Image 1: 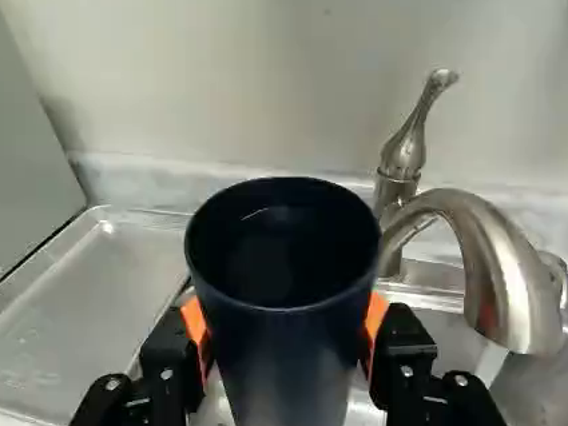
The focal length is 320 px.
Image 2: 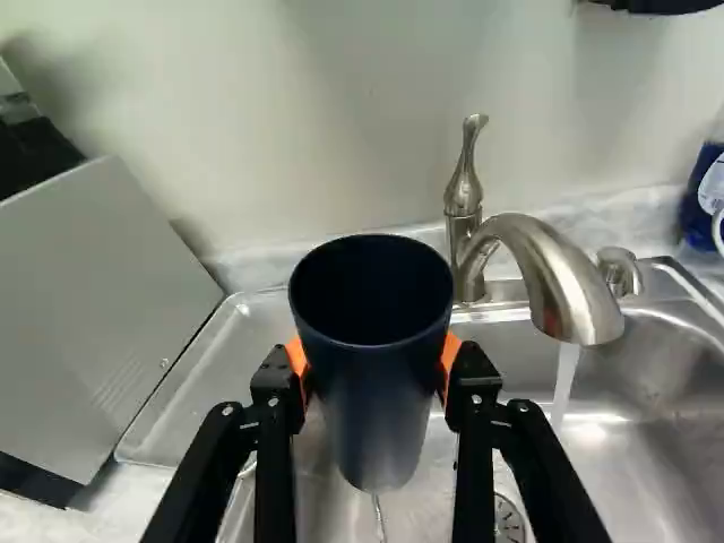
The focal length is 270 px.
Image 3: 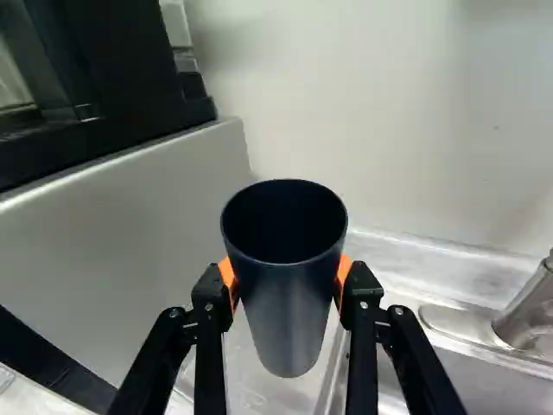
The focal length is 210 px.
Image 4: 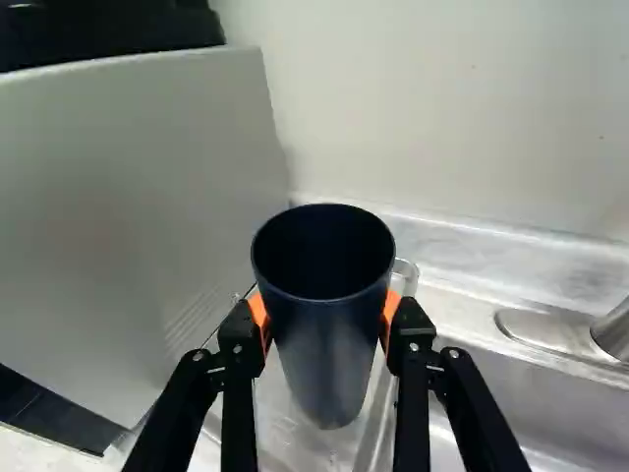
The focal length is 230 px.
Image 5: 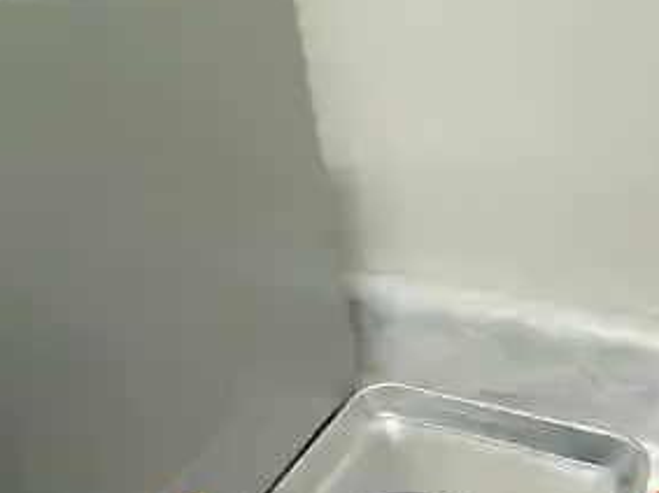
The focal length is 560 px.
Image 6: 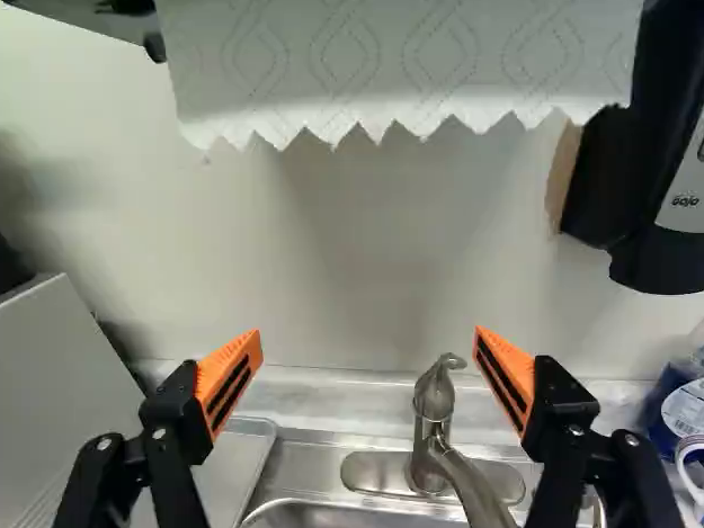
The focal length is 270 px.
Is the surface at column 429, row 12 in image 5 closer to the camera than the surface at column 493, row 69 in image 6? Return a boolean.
False
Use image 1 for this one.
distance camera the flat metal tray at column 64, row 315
0.400 m.
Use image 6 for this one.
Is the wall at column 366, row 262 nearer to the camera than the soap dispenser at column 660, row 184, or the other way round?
The soap dispenser.
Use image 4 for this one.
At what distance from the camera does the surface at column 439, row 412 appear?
0.256 m.
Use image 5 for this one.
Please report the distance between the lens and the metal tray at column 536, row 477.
0.369 m.
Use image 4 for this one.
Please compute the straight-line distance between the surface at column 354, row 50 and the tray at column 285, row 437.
0.464 m.
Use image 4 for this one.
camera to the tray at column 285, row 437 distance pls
0.246 m.
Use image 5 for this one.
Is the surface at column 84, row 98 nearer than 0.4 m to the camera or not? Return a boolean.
True
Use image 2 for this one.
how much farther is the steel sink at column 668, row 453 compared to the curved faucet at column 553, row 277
0.180 m.
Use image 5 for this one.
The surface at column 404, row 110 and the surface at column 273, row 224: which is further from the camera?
The surface at column 404, row 110.
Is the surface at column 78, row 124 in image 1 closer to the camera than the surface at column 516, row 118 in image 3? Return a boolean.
False
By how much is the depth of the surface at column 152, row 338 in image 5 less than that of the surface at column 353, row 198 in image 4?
0.149 m.
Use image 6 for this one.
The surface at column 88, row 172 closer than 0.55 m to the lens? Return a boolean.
True
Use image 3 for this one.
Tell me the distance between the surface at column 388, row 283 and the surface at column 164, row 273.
0.417 m.
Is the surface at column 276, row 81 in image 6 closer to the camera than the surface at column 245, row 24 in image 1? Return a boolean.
True
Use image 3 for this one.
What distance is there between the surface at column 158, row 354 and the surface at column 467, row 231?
0.477 m.
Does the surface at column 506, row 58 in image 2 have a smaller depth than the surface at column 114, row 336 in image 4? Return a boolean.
False
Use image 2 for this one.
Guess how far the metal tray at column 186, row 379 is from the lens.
0.459 m.
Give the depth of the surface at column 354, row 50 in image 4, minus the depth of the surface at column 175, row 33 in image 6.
0.175 m.
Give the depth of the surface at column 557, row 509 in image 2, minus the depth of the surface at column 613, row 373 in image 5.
-0.290 m.
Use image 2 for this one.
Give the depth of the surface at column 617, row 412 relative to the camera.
0.428 m.
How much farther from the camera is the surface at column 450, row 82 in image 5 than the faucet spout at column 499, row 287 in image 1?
0.209 m.
